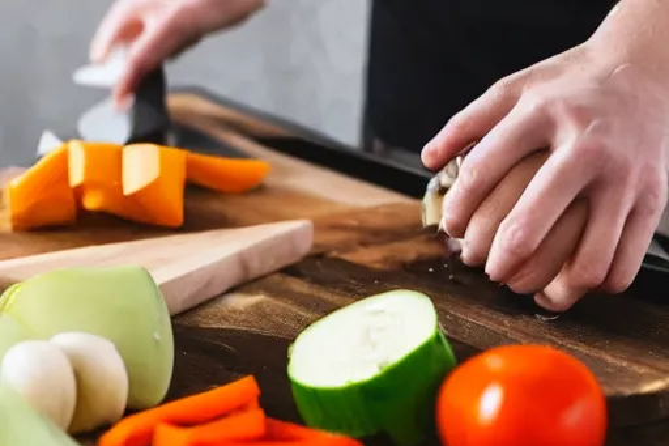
Tell me the distance between the camera and the white mushroom at (94, 379). Give it in inches. A rough figure will do.

The depth at the white mushroom at (94, 379) is 25 in.

Estimate how far the white mushroom at (94, 379) lies from the red tomato at (524, 420) in the physical scene. Give it in inches. A rough figure will do.

From the red tomato at (524, 420) to the white mushroom at (94, 379) it is 7 in.

In this picture, how far from the camera is the red tomato at (524, 420), in inches? A rough figure will do.

The camera is separated from the red tomato at (524, 420) by 24 in.

Depth to the cucumber slice at (373, 368), please. Give it in inches. A rough figure will do.

The estimated depth of the cucumber slice at (373, 368) from the camera is 25 in.

Tell me the distance from the viewpoint to the surface at (600, 217). Give it in inches. A rough figure will do.

The range from the camera to the surface at (600, 217) is 27 in.

Depth check: which is nearer the camera, the surface at (627, 137) or the surface at (238, 276)?

Measured from the camera, the closer of the surface at (627, 137) and the surface at (238, 276) is the surface at (627, 137).

Does the gap between the lens and the surface at (354, 361) exceed 10 in? Reply YES or NO.

YES

Compute the norm of the vector from the surface at (238, 276) to the surface at (354, 361). Give it in inches. A rough figure will do.

The distance separating the surface at (238, 276) and the surface at (354, 361) is roughly 7 in.

